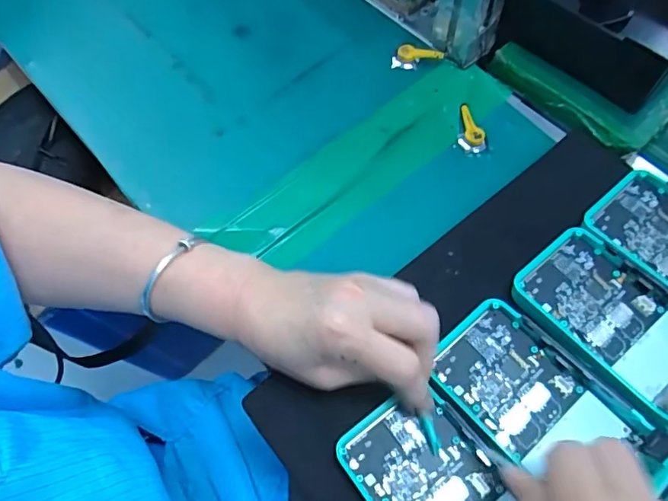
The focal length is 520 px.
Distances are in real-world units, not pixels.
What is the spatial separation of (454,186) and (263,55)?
0.223 metres

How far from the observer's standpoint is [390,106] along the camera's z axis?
1.496ft

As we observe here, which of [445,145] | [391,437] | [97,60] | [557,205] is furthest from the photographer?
[97,60]

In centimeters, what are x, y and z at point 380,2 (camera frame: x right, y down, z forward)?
(4.6, -24.5, 50.9)

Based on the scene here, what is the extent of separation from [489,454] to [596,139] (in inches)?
10.78

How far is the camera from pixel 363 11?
1.701ft

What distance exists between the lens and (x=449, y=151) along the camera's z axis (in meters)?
0.444

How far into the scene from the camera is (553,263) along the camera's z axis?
370 millimetres

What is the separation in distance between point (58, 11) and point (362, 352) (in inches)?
19.80

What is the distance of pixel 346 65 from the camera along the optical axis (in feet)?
1.586

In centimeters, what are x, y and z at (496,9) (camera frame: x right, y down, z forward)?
(13.6, -20.2, 43.1)

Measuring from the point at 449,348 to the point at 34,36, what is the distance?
50.6 cm

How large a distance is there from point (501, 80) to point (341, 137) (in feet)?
0.518

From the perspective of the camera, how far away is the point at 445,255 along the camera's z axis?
15.28 inches

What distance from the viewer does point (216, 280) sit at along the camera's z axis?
0.322m

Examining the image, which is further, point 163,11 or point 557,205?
point 163,11

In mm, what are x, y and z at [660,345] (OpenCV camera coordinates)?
(218, 63, 344)

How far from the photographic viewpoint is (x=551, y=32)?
1.421 feet

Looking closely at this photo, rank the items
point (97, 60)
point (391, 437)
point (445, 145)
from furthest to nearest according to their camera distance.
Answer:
1. point (97, 60)
2. point (445, 145)
3. point (391, 437)

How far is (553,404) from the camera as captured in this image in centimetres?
32.7

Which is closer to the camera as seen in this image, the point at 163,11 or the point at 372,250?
the point at 372,250

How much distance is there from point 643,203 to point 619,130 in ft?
0.238

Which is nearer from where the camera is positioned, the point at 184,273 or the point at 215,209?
the point at 184,273
